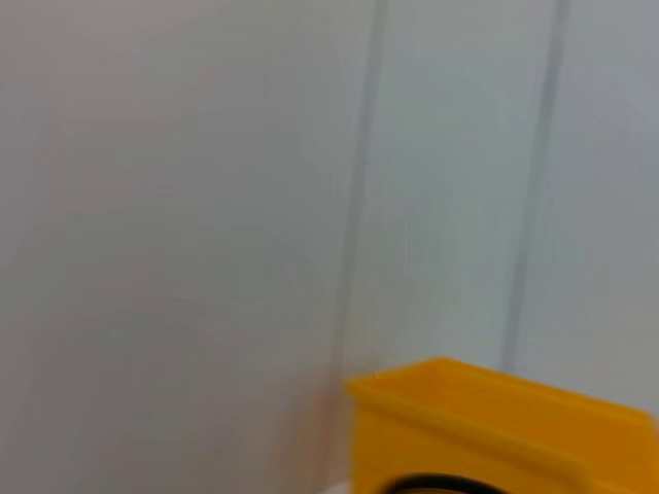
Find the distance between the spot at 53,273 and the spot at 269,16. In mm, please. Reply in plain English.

Looks like 222 millimetres.

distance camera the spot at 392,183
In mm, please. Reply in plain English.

Roughly 590 millimetres from the viewpoint.

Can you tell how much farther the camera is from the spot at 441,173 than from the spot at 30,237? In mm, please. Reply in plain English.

341 millimetres more distance.

